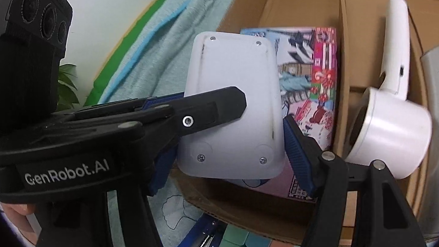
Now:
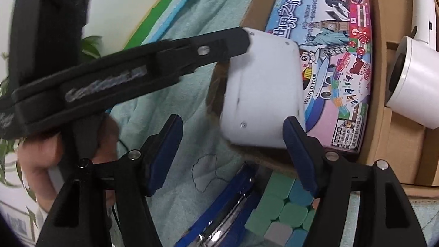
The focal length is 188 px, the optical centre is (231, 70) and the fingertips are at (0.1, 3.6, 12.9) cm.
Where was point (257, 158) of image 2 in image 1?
[216, 207]
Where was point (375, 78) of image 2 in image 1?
[337, 127]
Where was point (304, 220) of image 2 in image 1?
out of view
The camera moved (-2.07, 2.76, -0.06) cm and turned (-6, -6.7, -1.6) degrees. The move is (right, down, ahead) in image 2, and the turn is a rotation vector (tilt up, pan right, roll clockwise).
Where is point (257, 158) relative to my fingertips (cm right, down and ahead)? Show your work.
Same point in image 1: (216, 207)
Lens distortion: too large to triangulate
Estimated depth: about 11.4 cm
Right of the camera: about 1.7 cm
Down from the camera: about 5.9 cm
From the fingertips = (right, down, depth) - fingertips = (1.7, 5.9, 11.4) - (0.1, 3.6, 12.9) = (1.6, 2.3, -1.5) cm
Between the fingers? maybe
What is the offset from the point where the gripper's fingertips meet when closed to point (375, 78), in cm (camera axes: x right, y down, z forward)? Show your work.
Same point in image 1: (337, 127)
Lens distortion: too large to triangulate
Estimated depth: about 11.3 cm
Right of the camera: about 11.0 cm
Down from the camera: about 0.6 cm
From the fingertips = (right, down, depth) - fingertips = (11.0, 0.6, 11.3) - (0.1, 3.6, 12.9) = (10.9, -3.0, -1.6) cm
Between the fingers? no
